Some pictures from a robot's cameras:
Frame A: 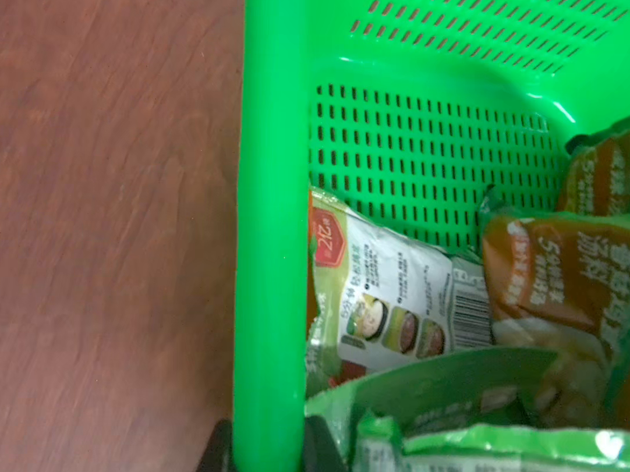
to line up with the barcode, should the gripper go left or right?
right
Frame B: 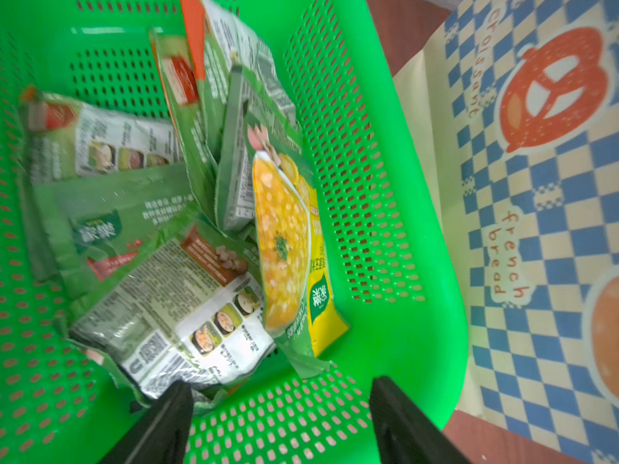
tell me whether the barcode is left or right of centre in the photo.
left
